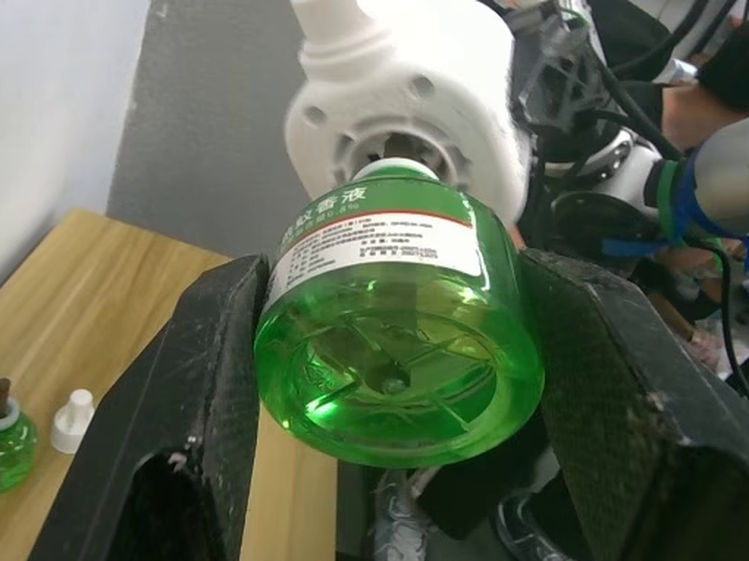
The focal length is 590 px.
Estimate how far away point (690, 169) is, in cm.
28.3
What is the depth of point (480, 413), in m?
0.089
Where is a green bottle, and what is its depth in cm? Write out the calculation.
Pixel: (398, 362)
Edges: (354, 181), (421, 466)
Apparent size = √((421 − 354)² + (466 − 181)²) = 293 px
Physical size ≈ 4.7 cm
Depth = focal length × physical size / apparent size = 590 × 4.7 / 293 = 9.5 cm
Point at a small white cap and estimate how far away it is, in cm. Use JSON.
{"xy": [72, 420], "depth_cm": 35.5}
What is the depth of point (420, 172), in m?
0.115
